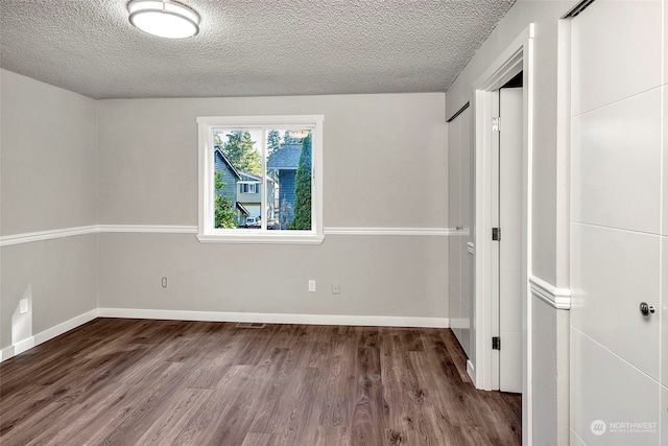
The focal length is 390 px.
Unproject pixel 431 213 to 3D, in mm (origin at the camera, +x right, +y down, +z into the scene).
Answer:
(972, -94, 3902)

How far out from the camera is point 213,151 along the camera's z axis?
13.6 feet

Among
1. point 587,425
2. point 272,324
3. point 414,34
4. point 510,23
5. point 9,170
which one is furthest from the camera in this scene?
point 272,324

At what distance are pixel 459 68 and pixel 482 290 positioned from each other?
1.76 meters

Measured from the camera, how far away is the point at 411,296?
3.94 m

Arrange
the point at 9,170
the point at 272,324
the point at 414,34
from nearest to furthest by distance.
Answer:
the point at 414,34 < the point at 9,170 < the point at 272,324

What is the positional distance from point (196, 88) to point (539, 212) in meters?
3.18

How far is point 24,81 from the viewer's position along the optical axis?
329cm

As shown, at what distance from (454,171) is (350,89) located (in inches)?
49.0

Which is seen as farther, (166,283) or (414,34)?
(166,283)

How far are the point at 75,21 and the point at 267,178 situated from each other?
2136mm

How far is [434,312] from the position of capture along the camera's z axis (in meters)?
3.94

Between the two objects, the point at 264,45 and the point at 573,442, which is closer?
the point at 573,442

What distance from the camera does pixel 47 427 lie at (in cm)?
218

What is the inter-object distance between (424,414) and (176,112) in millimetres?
3598

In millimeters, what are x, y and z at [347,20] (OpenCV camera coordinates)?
(75, -1171, 2268)

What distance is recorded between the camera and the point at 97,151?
4.16 meters

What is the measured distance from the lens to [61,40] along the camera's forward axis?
2566 millimetres

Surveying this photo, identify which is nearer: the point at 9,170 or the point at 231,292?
the point at 9,170

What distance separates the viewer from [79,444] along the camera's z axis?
203 centimetres

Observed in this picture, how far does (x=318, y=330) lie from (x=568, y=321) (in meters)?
2.58

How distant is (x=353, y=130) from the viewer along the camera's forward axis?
12.8 ft

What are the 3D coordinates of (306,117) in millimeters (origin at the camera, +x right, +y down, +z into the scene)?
(-278, -1061, 3943)
